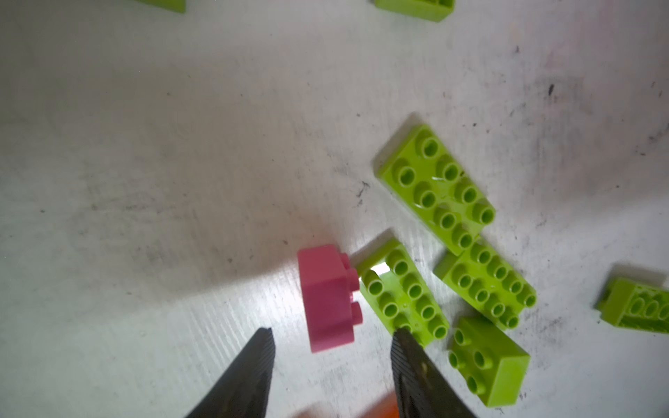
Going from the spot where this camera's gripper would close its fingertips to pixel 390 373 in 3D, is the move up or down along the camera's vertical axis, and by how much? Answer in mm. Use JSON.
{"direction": "down", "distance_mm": 48}

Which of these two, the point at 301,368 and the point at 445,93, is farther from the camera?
the point at 301,368

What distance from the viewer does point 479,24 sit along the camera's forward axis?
0.111 meters

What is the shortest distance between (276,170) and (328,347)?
0.251ft

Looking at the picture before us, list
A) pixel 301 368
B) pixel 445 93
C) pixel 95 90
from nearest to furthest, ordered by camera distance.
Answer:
pixel 95 90
pixel 445 93
pixel 301 368

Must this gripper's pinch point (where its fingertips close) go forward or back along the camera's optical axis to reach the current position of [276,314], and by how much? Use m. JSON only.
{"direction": "forward", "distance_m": 0.029}

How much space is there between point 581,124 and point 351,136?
0.136 meters

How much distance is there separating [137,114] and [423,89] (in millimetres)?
125

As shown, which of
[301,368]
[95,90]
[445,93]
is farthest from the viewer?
[301,368]

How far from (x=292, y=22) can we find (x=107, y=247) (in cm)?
12.0

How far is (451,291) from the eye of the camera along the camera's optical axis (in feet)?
0.473

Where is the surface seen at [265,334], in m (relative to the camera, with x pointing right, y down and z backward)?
(-0.026, 0.045, -0.089)

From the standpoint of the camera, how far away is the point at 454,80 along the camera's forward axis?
0.115 meters

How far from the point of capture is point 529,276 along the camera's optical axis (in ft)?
0.502

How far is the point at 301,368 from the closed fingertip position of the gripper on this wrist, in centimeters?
5.7

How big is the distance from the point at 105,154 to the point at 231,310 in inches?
3.30

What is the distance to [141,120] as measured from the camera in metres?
0.094

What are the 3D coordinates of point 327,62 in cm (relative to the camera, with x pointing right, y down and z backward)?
(-0.2, -6.0, -10.2)

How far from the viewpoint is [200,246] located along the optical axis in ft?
0.358

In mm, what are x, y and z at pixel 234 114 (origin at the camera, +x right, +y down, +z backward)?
(-42, -38, -100)

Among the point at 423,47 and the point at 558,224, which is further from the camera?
the point at 558,224

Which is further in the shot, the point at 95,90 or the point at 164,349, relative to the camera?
the point at 164,349

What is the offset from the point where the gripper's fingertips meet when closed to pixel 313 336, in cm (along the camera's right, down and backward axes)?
(-0.8, -0.1, -0.2)

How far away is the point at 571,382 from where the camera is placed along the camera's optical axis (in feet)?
0.616

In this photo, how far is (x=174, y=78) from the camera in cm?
9.3

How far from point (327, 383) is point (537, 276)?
0.151 metres

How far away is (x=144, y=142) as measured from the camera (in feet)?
0.314
